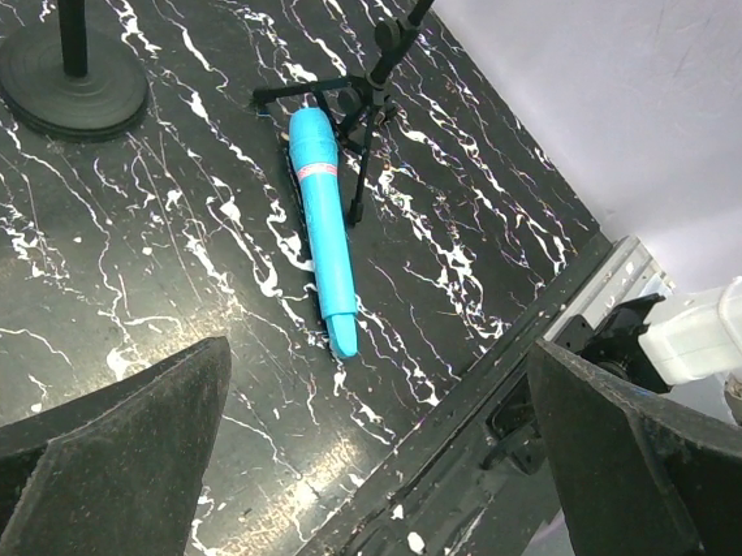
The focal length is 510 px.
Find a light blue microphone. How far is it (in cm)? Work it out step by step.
Position in the image: (314, 156)
Endpoints: (307, 108), (342, 357)
Apparent span = sqrt((342 - 307)^2 + (357 - 108)^2) = 251 px
Actual span ≈ 23.6 cm
Depth = focal length * actual span / apparent span = 510 * 23.6 / 251 = 48.0 cm
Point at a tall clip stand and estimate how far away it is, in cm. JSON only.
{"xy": [363, 98], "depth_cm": 45.4}
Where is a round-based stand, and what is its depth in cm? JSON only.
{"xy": [95, 107], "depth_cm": 41.2}
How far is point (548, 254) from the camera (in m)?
0.623
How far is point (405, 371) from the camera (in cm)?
47.6
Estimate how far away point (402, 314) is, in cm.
49.6
